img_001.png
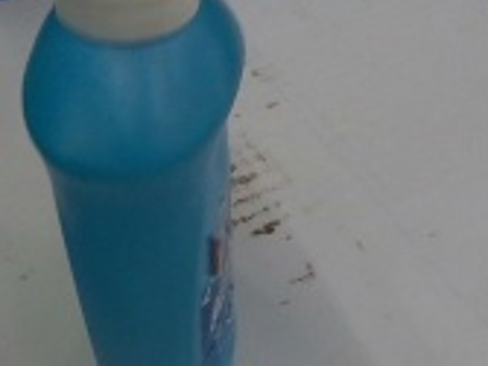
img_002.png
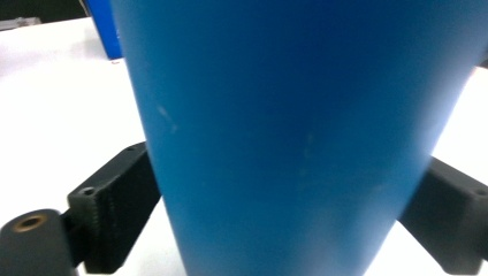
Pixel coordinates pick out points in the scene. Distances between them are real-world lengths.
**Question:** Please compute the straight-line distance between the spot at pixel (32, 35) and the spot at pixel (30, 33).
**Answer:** 0.8 cm or so.

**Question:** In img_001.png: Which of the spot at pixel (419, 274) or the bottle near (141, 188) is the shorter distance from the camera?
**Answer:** It looks like the bottle near (141, 188) is nearer.

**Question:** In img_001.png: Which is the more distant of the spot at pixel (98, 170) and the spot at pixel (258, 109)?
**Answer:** The spot at pixel (258, 109), I'd say.

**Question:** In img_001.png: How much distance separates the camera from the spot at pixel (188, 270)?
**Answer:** Maybe 17.5 cm.

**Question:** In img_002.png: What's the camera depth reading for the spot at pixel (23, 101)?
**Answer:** 24.8 cm or so.

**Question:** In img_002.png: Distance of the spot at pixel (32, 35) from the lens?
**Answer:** 39.2 cm.

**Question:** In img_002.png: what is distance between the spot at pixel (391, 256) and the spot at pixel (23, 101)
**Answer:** My estimate is 33.7 cm.

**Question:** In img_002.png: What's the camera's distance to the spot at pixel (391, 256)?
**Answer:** Depth: 13.6 cm.

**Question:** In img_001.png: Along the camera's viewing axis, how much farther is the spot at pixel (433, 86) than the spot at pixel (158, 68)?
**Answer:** About 26.8 cm further away.

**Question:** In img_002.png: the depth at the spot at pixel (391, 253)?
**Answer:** That's 13.8 cm.

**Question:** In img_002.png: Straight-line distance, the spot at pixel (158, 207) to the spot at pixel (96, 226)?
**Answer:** Somewhere around 10.3 cm.

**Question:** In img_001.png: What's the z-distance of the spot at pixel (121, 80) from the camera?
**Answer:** That's 13.5 cm.

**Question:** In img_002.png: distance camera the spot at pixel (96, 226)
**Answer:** The camera is 6.0 cm from the spot at pixel (96, 226).

